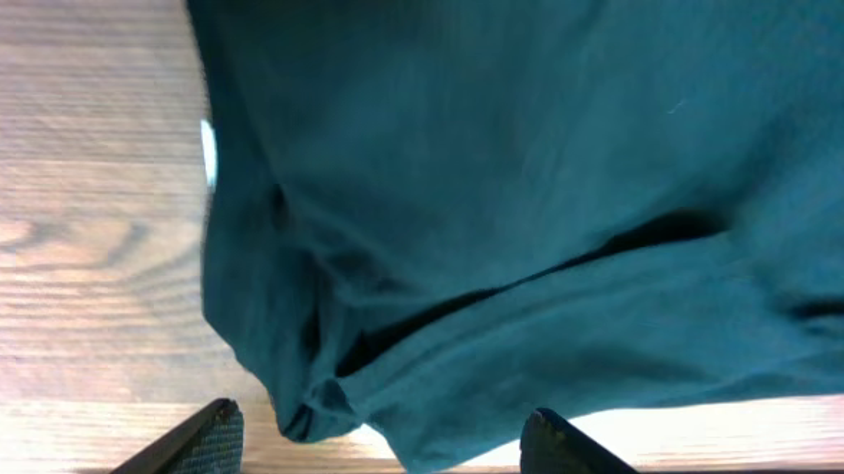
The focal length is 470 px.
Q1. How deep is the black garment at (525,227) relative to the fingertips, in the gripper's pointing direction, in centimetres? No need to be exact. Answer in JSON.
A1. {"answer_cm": 10}

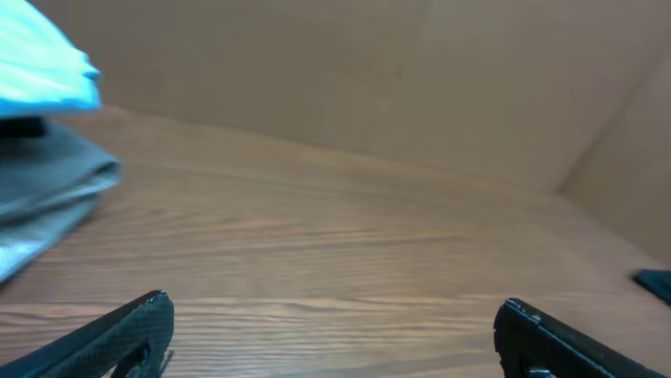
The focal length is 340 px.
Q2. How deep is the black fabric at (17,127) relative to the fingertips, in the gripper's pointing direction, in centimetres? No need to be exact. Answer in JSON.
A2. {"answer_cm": 18}

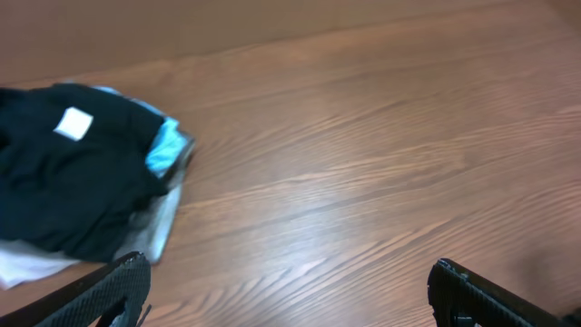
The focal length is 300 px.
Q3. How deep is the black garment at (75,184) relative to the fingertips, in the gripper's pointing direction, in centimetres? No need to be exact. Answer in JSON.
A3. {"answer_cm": 23}

